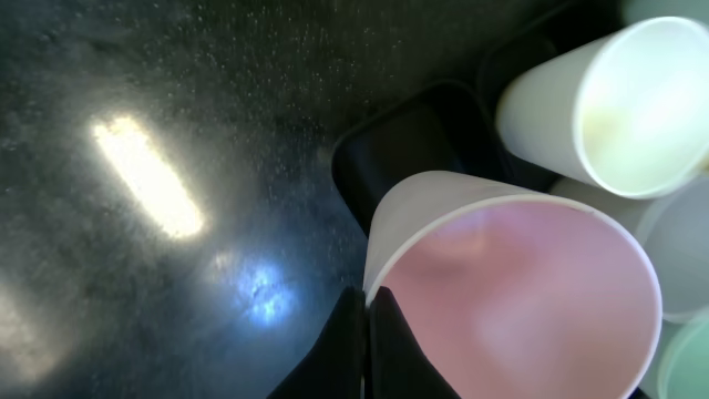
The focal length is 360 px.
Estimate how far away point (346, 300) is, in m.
0.09
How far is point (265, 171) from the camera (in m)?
0.21
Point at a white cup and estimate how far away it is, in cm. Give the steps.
Pixel: (604, 111)
Endpoints: (602, 38), (602, 187)
Span in the image = 187 − 38 = 149 px
Real span ≈ 6.3 cm
Depth = focal length × real span / span in the image = 360 × 6.3 / 149 = 15.2 cm
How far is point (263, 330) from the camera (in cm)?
23.0
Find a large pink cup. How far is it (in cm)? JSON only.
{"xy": [517, 276], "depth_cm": 12.3}
